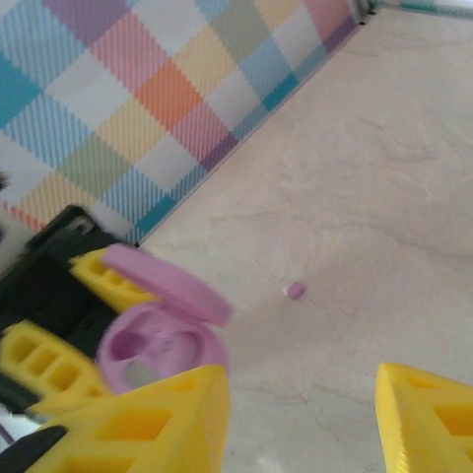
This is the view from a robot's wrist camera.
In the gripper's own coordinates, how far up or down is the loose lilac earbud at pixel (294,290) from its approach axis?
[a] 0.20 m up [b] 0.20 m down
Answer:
b
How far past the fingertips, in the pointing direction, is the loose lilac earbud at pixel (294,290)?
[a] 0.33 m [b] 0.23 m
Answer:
a
